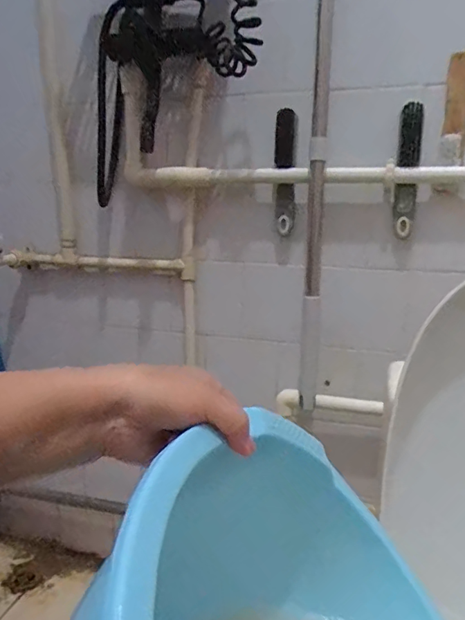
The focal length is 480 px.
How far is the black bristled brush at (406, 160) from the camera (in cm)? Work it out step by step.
Edge pixels: (414, 101), (400, 239)
Real size across the view: about 22.8 cm
Size in pixels = sqrt((414 - 400)^2 + (239 - 101)^2) = 139 px
Depth = focal length * real size / size in pixels = 480 * 22.8 / 139 = 78.7 cm
